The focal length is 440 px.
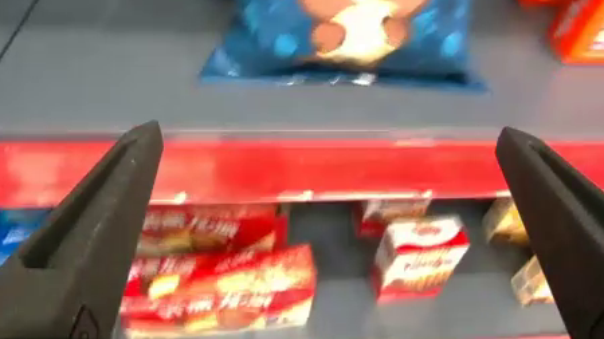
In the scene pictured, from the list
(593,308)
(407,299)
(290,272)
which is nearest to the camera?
(593,308)

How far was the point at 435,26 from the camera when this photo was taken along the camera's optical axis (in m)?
0.274

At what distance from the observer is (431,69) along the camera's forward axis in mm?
299

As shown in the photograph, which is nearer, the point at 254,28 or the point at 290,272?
the point at 254,28

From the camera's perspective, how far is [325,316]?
63.5cm

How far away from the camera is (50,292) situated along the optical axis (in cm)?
7.1

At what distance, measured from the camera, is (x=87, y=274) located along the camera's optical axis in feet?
0.259

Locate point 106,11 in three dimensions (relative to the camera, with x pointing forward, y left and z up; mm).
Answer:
(358, 163, 133)

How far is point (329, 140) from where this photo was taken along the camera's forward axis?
28.0cm

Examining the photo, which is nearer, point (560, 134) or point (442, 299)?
point (560, 134)

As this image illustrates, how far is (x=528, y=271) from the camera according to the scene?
2.160 ft

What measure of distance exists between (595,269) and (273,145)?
20.8cm

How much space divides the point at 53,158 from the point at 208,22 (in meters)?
0.167

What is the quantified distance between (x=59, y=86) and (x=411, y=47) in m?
0.239

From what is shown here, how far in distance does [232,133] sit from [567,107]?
9.60 inches

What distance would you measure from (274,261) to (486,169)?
30.0cm

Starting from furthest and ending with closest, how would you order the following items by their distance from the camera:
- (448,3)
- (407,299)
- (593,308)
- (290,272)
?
(407,299), (290,272), (448,3), (593,308)

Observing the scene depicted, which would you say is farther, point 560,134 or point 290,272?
point 290,272

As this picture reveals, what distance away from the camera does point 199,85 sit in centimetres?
30.5

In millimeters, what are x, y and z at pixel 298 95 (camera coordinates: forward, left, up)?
(303, 3, 52)

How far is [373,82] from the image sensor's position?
0.314m

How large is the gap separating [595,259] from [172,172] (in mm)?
235

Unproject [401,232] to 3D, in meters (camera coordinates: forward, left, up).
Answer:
(0.582, -0.131, -0.082)
